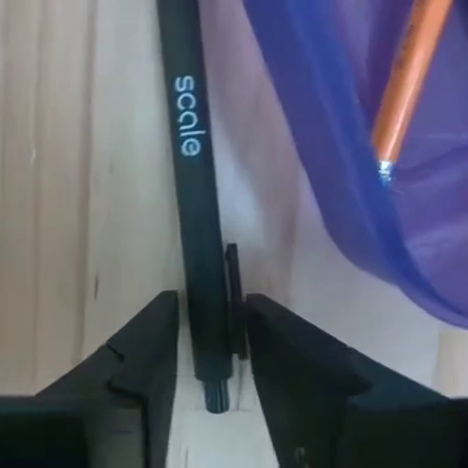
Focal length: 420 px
Input: how to center the jaws on the black pen at pixel (191, 169)? left or right, up or down, how much
I need it in m.
Output: 0.006 m left, 0.037 m up.
